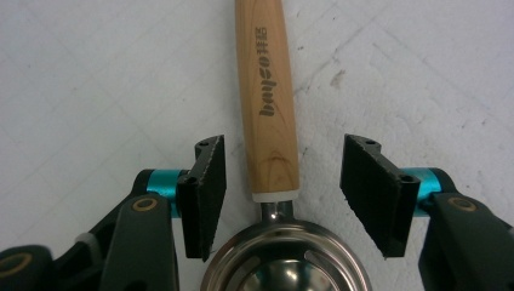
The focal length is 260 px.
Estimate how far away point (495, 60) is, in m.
0.130
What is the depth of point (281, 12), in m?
0.115
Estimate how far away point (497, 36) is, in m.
0.133
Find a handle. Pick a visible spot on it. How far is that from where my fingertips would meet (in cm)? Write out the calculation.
Where the fingertips would meet: pixel (277, 165), depth ≈ 11.2 cm
Handle: pixel (263, 53), depth ≈ 10.8 cm
Ahead = object depth - fingertip depth = 10.8 - 11.2 = -0.4 cm
Right of the fingertips ≈ -0.6 cm
Down from the fingertips ≈ -4.6 cm
Total distance = √(ahead² + right² + down²) = √((-0.4)² + (-0.6)² + (-4.6)²) = 4.7 cm
